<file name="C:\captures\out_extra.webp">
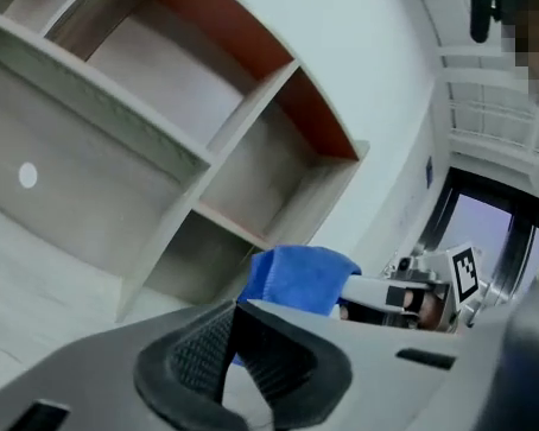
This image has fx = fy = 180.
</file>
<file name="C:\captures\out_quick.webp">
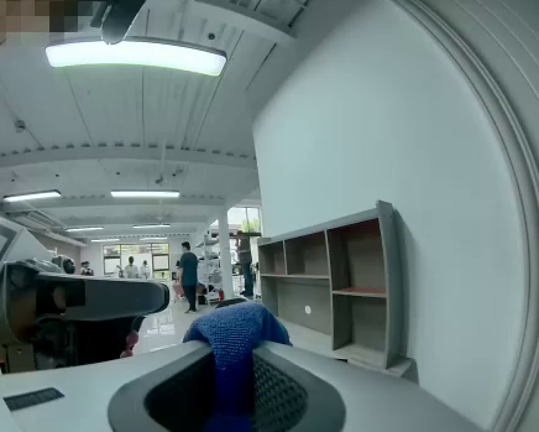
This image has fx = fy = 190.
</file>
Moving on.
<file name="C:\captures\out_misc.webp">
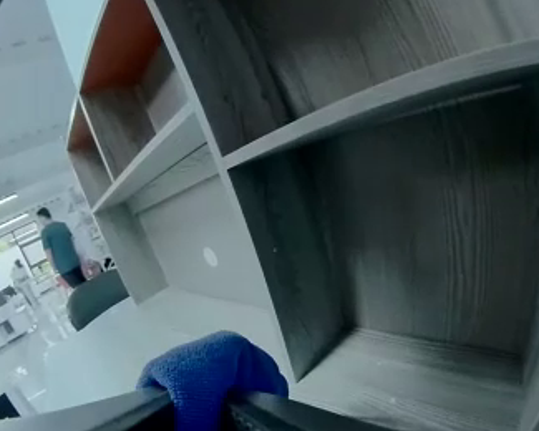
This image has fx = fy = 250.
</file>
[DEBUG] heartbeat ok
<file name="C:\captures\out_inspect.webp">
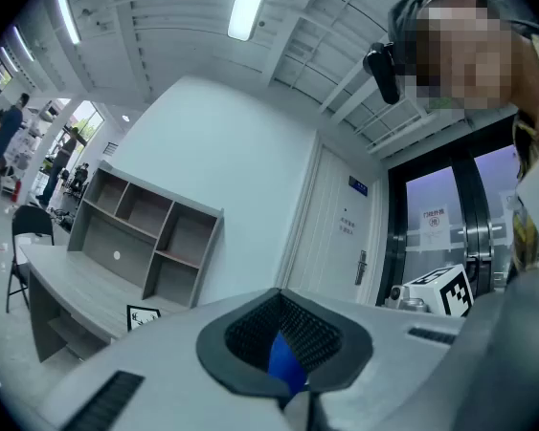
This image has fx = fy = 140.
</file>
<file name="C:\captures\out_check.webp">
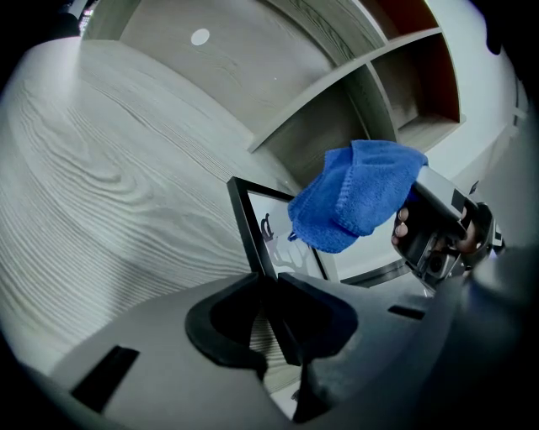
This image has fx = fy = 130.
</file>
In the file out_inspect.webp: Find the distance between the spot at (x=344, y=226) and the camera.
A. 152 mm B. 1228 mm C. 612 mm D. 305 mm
B
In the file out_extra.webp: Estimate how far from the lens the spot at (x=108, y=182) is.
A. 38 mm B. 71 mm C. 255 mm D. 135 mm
C
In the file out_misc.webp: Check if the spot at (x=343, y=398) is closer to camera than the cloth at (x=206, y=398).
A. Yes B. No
B
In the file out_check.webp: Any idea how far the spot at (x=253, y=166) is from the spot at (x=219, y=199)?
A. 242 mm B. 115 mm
B
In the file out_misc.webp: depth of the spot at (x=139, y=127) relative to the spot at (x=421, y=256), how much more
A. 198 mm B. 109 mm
A
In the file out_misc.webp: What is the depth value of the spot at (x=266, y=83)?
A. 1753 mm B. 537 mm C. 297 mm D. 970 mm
C
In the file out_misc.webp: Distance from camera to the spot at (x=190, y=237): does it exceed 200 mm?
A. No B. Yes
B
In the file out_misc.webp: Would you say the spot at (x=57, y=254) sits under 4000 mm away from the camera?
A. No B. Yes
B
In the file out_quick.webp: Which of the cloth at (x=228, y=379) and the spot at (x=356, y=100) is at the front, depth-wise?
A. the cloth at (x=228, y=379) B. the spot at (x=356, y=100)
A
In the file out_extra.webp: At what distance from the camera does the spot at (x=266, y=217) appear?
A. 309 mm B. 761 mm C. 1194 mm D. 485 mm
D
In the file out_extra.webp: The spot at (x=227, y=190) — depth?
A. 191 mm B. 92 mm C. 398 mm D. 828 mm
C
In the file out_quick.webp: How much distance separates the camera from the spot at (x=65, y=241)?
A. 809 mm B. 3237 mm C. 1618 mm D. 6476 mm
B
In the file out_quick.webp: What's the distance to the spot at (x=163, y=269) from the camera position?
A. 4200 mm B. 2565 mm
A
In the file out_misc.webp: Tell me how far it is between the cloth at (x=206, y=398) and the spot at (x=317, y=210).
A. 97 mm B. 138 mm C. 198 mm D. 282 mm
D
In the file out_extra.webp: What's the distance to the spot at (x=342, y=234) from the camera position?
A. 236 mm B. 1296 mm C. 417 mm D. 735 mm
D
